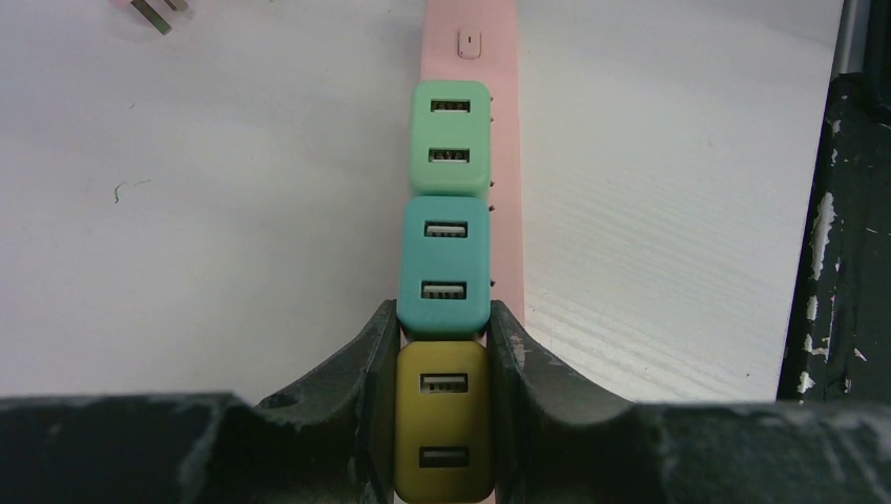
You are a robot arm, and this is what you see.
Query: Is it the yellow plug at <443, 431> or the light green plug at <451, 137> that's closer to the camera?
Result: The yellow plug is closest.
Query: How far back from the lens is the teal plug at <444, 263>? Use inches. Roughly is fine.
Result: 5 inches, roughly.
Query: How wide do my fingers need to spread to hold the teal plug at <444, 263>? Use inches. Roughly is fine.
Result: Best guess: 1 inch.
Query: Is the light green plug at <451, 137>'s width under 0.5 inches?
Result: no
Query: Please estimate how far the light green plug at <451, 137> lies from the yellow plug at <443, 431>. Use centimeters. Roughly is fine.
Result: They're about 8 centimeters apart.
